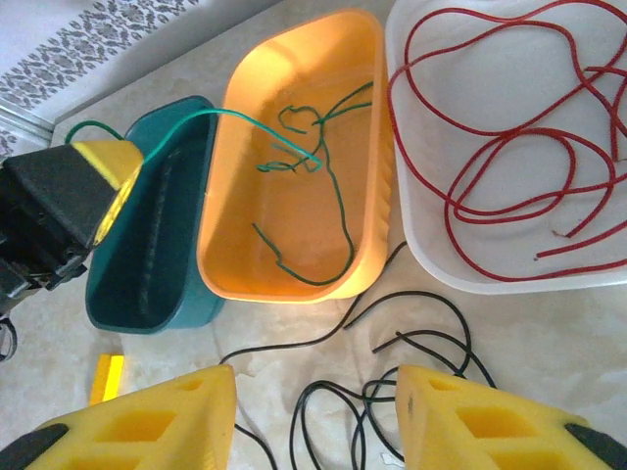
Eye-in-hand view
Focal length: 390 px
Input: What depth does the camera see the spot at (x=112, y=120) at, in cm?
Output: around 62.3 cm
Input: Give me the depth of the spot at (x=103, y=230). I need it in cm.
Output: around 22.4 cm
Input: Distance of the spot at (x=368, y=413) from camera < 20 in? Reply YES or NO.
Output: YES
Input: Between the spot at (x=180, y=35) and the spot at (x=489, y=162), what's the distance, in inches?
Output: around 19.2 in
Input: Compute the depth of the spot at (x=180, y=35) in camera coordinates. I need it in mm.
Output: around 557 mm
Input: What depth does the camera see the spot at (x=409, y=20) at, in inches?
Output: around 11.4 in
